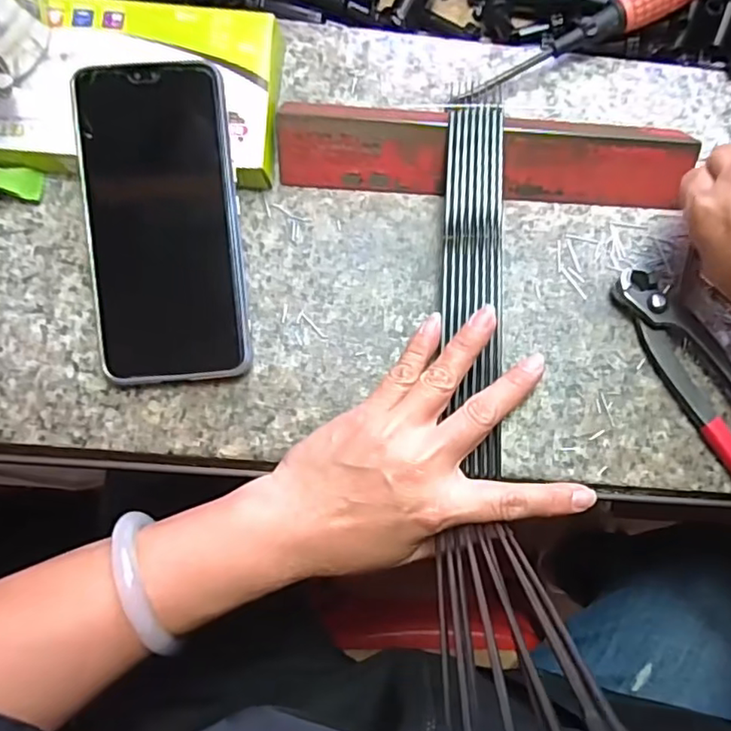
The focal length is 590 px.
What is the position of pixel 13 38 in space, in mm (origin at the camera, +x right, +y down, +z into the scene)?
(-172, -159, 341)

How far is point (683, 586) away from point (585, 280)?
267mm

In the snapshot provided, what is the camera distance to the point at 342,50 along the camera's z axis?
1.232 ft

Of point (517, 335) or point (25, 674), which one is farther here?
point (517, 335)

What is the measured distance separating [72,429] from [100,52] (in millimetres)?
201

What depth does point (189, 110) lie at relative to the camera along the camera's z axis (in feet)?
1.073

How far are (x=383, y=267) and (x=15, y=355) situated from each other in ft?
0.650

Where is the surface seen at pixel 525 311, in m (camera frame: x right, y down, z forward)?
(0.091, -0.029, 0.330)

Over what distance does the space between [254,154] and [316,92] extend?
0.208 feet

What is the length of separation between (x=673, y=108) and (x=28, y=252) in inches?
14.83

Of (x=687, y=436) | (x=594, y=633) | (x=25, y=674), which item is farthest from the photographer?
(x=594, y=633)

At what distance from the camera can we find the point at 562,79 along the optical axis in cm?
36.6

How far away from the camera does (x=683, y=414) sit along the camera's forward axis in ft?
1.018

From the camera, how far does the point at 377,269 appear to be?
340mm

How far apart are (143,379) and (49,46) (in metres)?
0.184

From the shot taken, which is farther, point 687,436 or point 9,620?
point 687,436

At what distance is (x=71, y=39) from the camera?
360mm

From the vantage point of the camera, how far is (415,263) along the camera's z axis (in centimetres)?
34.0

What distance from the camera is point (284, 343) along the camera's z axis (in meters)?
0.331

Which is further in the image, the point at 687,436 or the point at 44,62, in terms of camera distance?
the point at 44,62

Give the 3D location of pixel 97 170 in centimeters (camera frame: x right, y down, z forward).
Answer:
(-13.1, -9.5, 33.0)

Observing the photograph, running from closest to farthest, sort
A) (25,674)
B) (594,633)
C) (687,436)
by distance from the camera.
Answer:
(25,674)
(687,436)
(594,633)

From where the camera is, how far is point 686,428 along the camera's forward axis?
12.16 inches
